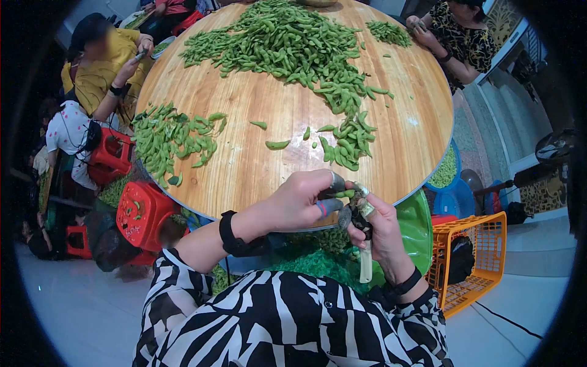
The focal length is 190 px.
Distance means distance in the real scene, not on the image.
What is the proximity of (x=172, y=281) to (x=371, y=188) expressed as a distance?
39.5cm

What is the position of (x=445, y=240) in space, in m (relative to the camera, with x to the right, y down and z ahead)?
(0.440, 0.144, 0.406)

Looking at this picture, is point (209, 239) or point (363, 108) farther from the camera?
point (363, 108)

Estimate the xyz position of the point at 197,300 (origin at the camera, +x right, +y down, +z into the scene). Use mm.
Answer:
(-149, 167, 223)

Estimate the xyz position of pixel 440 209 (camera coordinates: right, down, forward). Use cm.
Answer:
(87.7, 10.7, 88.4)

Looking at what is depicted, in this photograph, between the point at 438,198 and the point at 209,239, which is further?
the point at 438,198

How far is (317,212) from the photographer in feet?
0.83

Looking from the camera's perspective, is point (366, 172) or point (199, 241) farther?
point (366, 172)

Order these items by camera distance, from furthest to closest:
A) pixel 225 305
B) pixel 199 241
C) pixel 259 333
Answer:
pixel 199 241 > pixel 225 305 > pixel 259 333

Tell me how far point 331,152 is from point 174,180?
0.36 m

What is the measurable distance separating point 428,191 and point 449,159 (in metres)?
0.32

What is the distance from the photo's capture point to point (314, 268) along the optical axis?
1.101 ft

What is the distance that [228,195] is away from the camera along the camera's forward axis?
369 millimetres

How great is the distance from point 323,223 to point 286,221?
12.4 cm

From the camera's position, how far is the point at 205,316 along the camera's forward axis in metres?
0.17

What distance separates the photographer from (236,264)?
41.2 cm

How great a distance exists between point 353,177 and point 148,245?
946mm

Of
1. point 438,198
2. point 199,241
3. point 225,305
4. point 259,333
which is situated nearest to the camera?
point 259,333

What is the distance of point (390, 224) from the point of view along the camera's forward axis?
254 mm

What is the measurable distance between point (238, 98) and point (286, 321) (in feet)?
1.52

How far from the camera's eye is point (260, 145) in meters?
0.39

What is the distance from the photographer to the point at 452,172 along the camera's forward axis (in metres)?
0.72

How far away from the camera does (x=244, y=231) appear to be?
254mm
